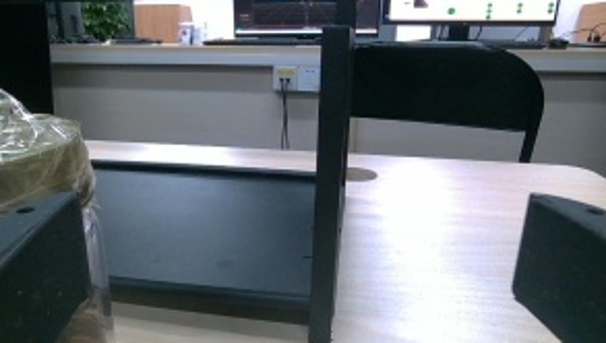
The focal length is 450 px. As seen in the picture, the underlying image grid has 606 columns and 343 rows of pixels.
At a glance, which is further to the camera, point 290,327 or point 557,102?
point 557,102

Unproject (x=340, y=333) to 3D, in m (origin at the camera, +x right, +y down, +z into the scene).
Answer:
(0.021, 0.093, 0.259)

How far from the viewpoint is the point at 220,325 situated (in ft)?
0.854

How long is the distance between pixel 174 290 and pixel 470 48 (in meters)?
0.881

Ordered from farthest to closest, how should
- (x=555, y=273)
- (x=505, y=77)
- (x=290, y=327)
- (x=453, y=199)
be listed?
(x=505, y=77)
(x=453, y=199)
(x=290, y=327)
(x=555, y=273)

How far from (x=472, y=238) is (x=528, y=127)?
2.377 ft

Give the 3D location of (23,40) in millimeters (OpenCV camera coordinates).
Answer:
(-905, -427, 1385)

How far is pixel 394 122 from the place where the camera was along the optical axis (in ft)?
5.482

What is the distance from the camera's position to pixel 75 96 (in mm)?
1787

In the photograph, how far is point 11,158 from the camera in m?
0.118

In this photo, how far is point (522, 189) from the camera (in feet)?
1.680

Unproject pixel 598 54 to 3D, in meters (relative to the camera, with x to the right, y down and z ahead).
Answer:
(0.926, -0.367, 1.522)

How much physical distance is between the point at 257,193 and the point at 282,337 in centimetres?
19.3

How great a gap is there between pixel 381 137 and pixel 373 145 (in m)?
0.042

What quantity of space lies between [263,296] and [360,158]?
415 mm

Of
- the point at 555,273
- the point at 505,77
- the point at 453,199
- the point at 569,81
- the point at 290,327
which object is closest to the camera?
the point at 555,273

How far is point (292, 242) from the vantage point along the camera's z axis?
1.081ft

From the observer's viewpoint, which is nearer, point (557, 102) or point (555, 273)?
point (555, 273)

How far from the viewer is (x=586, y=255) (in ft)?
0.265

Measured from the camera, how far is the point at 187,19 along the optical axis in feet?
13.213

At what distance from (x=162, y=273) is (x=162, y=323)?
3.3 cm

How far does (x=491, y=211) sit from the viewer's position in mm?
448

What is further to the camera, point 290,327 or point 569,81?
point 569,81
